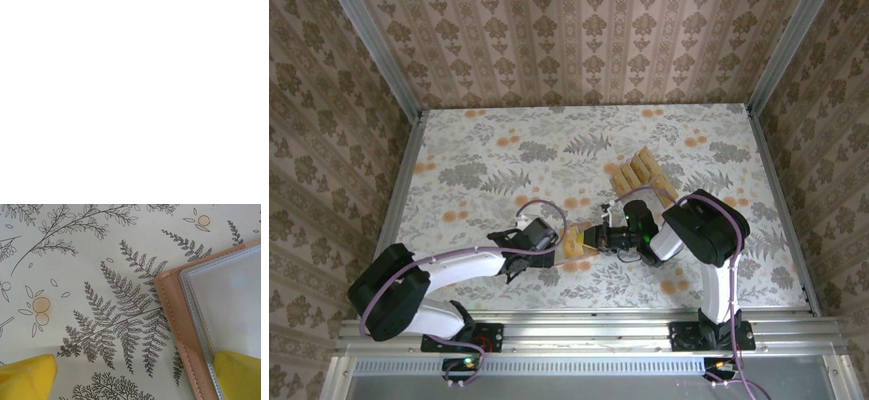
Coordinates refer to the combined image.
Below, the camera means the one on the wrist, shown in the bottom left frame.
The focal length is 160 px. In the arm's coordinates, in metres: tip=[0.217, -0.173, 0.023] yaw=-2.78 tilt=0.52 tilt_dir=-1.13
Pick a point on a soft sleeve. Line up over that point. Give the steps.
Soft sleeve: pixel (235, 298)
Spot straight below the gripper: (135, 355)
Gap right in the image ≈ 0.063 m
Gap up in the image ≈ 0.036 m
Image right, in the arm's axes = (cos(yaw), sin(yaw)) = (cos(-2.78), sin(-2.78)) = (-0.935, -0.354)
Image up, in the arm's axes = (-sin(yaw), cos(yaw)) = (0.354, -0.935)
Move = gap right × image right + gap up × image up = 0.063 × (-0.935, -0.354) + 0.036 × (0.354, -0.935) = (-0.046, -0.056) m
Goal = tip + move = (0.217, -0.173) + (-0.046, -0.056) = (0.171, -0.229) m
Length of the move = √((-0.046)² + (-0.056)²) = 0.072 m
Lined up already (within 0.02 m)? 0.072 ≥ 0.02, so no
